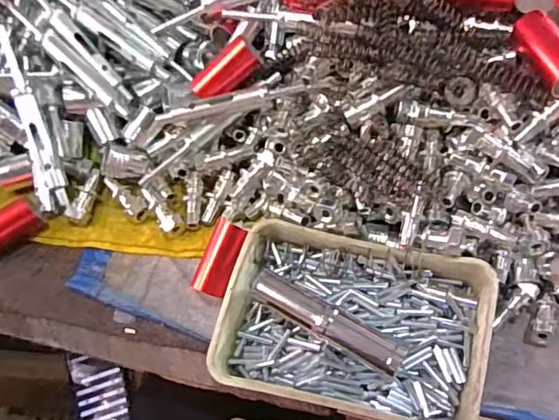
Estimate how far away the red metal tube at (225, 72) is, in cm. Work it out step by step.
Opposite edges: (251, 45), (198, 98)
Real size: about 6.5 cm
Size in the image = sqrt((251 - 198)^2 + (98 - 45)^2) = 75 px
Focal length: about 520 px
Depth = focal length * real size / size in the image = 520 * 6.5 / 75 = 45.1 cm
